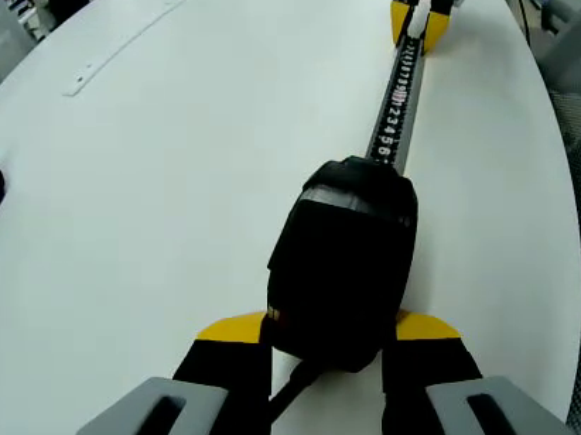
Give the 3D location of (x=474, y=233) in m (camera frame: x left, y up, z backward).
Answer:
(-0.118, -0.014, -0.170)

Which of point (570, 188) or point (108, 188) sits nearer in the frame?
point (570, 188)

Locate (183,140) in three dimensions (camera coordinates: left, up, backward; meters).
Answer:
(0.095, 0.063, -0.242)

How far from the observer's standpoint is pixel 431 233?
6.90 inches

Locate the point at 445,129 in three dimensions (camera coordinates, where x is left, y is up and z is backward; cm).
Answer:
(-12.4, 6.9, -21.0)

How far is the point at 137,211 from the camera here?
0.215 metres

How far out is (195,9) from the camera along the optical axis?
0.396m

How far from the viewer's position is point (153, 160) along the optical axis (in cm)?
23.7

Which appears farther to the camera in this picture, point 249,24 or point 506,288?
point 249,24

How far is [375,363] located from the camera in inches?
5.62

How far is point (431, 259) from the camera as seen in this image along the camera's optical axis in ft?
0.551

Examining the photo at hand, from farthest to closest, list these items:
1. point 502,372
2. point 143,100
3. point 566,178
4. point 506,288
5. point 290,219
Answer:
point 143,100 > point 566,178 > point 506,288 > point 502,372 > point 290,219

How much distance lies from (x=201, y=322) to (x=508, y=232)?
8.18 inches

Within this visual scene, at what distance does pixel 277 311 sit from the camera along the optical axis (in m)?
0.094

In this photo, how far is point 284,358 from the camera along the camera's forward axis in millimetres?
152

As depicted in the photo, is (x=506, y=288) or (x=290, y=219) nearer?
(x=290, y=219)

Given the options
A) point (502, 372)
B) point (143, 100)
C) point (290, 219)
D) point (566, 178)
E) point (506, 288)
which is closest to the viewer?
point (290, 219)

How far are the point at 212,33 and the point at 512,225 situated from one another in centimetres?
40.0

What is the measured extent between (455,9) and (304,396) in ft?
1.635

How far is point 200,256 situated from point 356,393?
0.126 meters

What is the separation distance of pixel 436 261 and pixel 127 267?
20.9 centimetres

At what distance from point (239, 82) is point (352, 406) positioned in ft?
0.916

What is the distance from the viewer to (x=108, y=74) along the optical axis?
1.094 ft
